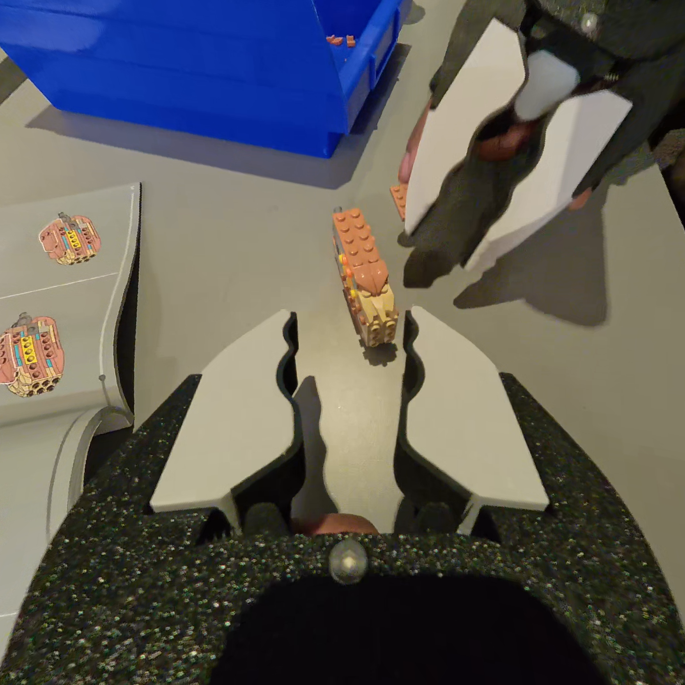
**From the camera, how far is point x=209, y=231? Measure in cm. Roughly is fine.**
23 cm

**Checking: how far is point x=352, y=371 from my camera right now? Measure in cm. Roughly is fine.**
18 cm

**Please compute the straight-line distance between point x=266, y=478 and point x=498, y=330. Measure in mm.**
165 mm

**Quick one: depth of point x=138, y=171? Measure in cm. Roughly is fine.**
27 cm

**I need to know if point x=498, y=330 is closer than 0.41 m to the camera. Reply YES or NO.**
YES

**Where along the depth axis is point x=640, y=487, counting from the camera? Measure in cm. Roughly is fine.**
15 cm

